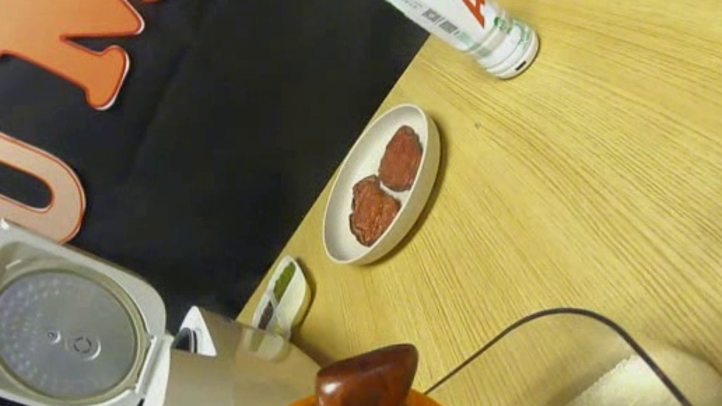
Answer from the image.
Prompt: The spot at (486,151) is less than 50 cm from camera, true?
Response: yes

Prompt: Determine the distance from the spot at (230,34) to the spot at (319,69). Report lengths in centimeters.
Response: around 16.3 cm

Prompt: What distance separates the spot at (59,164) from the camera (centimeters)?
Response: around 71.7 cm

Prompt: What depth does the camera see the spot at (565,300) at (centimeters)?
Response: around 24.7 cm

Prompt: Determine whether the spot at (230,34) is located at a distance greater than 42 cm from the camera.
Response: yes

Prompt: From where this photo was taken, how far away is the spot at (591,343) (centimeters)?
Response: around 21.2 cm

